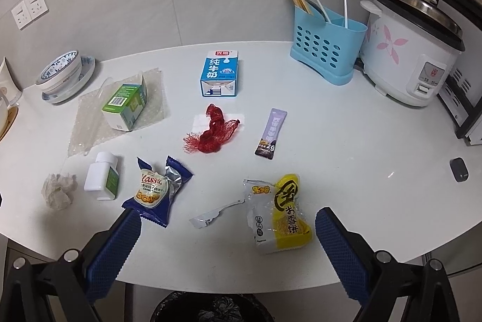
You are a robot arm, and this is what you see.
If detections are sorted by top-left-origin y in ascending order, which comes first, the purple sachet seen at (271, 134) or the yellow cracker wrapper seen at (278, 215)? Return JSON.
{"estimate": "the purple sachet"}
If you flipped this picture across its horizontal axis, on which side of the crumpled tissue would the purple sachet seen at (271, 134) be: right or left? Return JSON.
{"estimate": "right"}
Which of the blue snack wrapper seen at (156, 190) or the crumpled tissue would a right-to-left scan of the image pass over second? Return JSON.
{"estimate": "the crumpled tissue"}
If a hand at the photo's centre reaches for the white pill bottle seen at (103, 178), does it go right or left? Return JSON.
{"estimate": "left"}
Taking x to grow rightward, would the offset dx = x_centre - x_object for the blue snack wrapper seen at (156, 190) be positive or negative? Return JSON.
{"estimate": "positive"}
